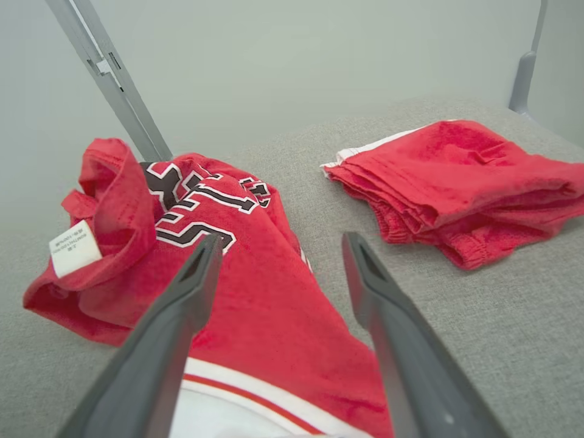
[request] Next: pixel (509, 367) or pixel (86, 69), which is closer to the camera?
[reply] pixel (509, 367)
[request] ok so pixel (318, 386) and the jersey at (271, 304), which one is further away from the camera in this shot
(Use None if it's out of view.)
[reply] jersey at (271, 304)
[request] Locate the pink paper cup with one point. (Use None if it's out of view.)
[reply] None
